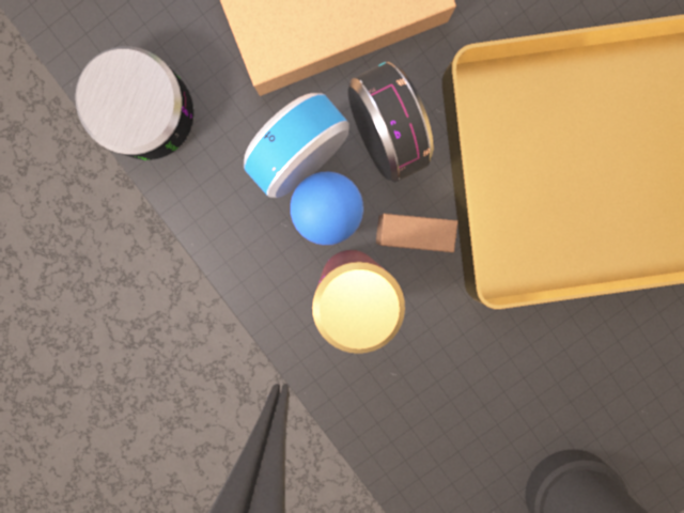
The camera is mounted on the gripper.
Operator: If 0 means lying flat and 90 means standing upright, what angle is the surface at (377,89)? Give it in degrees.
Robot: 26°
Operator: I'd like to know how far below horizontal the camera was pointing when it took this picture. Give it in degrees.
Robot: 86°
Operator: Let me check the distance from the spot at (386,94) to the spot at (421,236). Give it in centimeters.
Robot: 11 cm
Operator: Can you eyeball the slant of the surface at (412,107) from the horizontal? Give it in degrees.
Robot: 5°
